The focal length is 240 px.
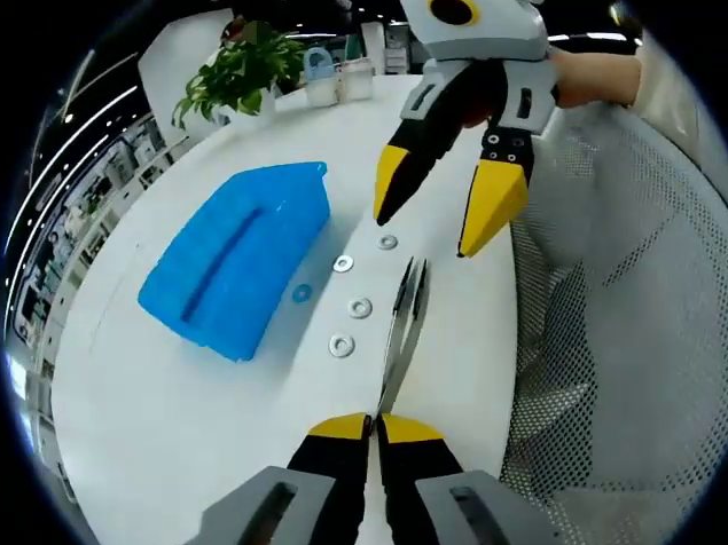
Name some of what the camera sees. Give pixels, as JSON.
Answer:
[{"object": "small blue ring", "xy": [299, 294]}]

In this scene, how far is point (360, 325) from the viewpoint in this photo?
150 millimetres

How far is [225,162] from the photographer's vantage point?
1.436 feet

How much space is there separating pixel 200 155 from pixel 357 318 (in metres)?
0.839

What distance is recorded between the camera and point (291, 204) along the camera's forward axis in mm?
163

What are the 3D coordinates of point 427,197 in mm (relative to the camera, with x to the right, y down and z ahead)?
(60, -73, 221)

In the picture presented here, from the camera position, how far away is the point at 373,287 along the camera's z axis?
166 millimetres

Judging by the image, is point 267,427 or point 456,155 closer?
point 267,427

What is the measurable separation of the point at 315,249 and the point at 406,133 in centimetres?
11.6

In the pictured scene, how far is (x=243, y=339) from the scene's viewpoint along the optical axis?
136 mm

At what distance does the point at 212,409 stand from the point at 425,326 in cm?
15.9

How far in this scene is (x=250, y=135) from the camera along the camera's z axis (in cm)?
54.0

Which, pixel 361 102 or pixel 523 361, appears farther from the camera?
pixel 361 102

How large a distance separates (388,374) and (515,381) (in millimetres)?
78

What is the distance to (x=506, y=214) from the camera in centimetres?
9.2

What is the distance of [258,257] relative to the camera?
0.141 m

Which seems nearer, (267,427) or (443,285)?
(267,427)

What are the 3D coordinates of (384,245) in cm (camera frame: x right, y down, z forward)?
(1.6, -2.1, 18.8)
